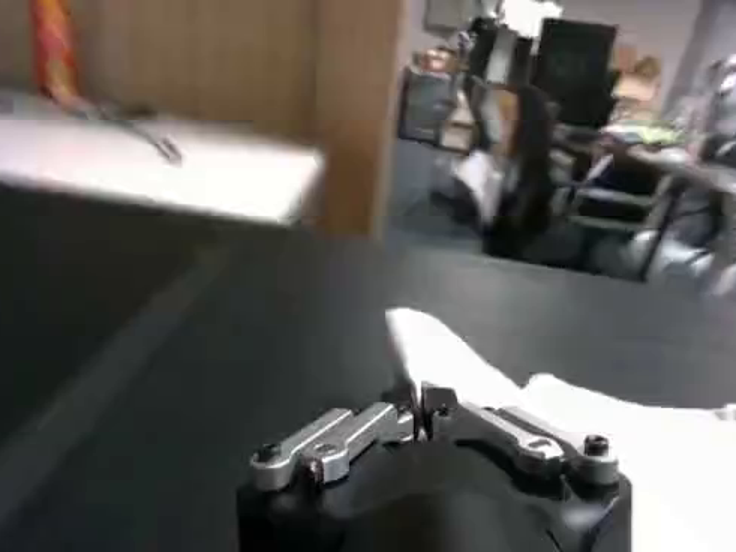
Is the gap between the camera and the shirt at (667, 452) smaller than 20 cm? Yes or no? No.
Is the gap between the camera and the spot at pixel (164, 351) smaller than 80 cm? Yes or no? Yes.
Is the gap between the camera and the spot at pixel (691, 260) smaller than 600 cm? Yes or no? Yes.
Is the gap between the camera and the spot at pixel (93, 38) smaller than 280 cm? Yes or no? Yes.
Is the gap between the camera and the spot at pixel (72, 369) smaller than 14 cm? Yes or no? No.
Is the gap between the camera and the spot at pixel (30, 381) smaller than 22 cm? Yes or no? No.
